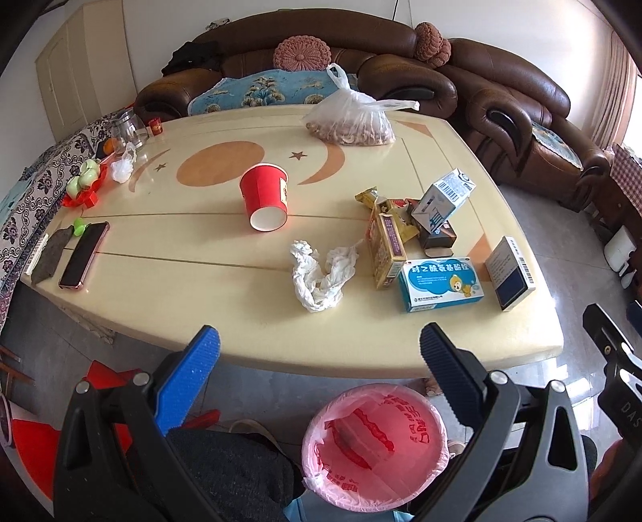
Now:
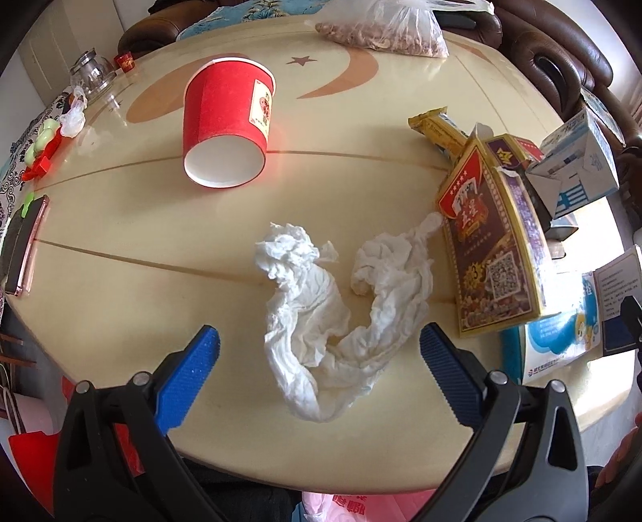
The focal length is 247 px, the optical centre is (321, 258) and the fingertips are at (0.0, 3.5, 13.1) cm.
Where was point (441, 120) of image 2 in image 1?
[370, 195]
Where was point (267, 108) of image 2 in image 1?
[286, 193]
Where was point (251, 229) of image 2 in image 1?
[280, 248]
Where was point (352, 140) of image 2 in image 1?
[327, 209]
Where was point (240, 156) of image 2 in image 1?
[276, 216]
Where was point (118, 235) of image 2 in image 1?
[196, 252]
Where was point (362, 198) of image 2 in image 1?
[331, 235]
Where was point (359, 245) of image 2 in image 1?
[328, 251]
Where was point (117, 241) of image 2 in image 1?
[196, 254]
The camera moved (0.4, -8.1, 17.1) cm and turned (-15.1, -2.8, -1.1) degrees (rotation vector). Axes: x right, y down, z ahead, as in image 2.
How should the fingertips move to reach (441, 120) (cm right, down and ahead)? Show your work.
Same point in image 1: (370, 195)
Lens distortion: too large to triangulate
Depth ~ 15.1 cm
Right of the camera ~ 9.1 cm
Down from the camera ~ -10.5 cm
From the fingertips = (right, down, depth) - fingertips = (9.1, -10.5, 15.1) - (0.0, 3.5, 13.1) = (9.1, -14.0, 2.0) cm
Between the fingers? no
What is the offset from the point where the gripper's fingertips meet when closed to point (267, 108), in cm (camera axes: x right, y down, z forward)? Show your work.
Same point in image 1: (286, 193)
Lens distortion: too large to triangulate
Depth ~ 14.5 cm
Right of the camera ~ -3.7 cm
Down from the camera ~ -10.3 cm
From the fingertips = (right, down, depth) - fingertips = (-3.7, -10.3, 14.5) - (0.0, 3.5, 13.1) = (-3.7, -13.8, 1.4) cm
Between the fingers? no
